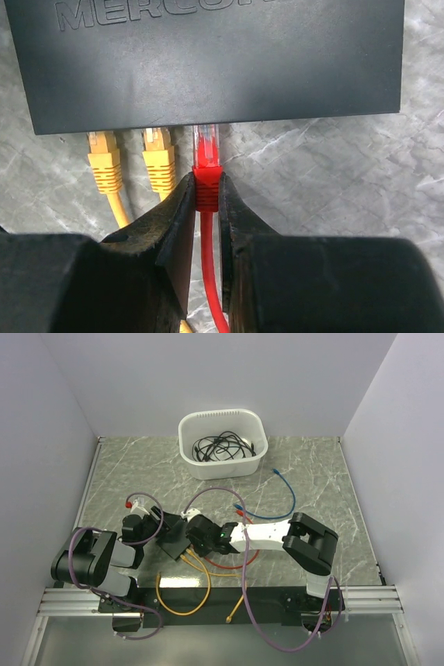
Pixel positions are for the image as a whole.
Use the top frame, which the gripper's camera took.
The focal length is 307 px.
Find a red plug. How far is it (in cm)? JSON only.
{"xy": [208, 164], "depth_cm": 14.0}
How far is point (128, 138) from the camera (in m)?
0.163
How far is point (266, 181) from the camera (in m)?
0.154
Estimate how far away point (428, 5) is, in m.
0.123
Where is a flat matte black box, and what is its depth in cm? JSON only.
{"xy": [212, 47], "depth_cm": 11.9}
